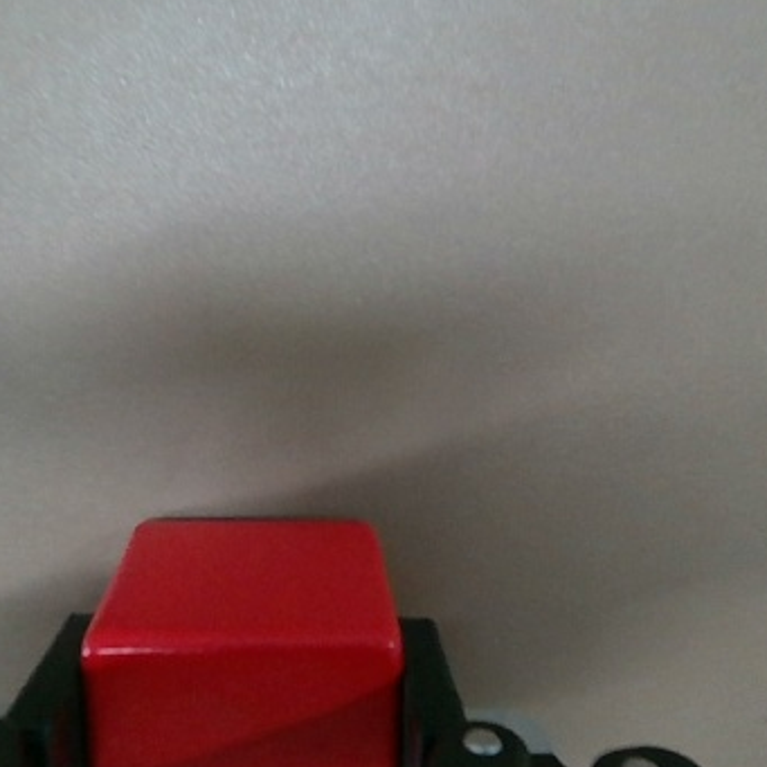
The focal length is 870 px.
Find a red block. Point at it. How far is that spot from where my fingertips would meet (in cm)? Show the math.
Where the fingertips would meet: pixel (249, 663), depth ≈ 16.4 cm
Red block: pixel (244, 639), depth ≈ 13.1 cm
Ahead = object depth − fingertip depth = 13.1 − 16.4 = -3.3 cm
Right of the fingertips ≈ 0.1 cm
Down from the fingertips ≈ -1.6 cm
Distance = √(ahead² + right² + down²) = √((-3.3)² + 0.1² + (-1.6)²) = 3.7 cm
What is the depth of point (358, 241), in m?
0.175
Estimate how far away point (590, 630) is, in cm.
18.9
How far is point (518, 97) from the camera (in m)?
0.172
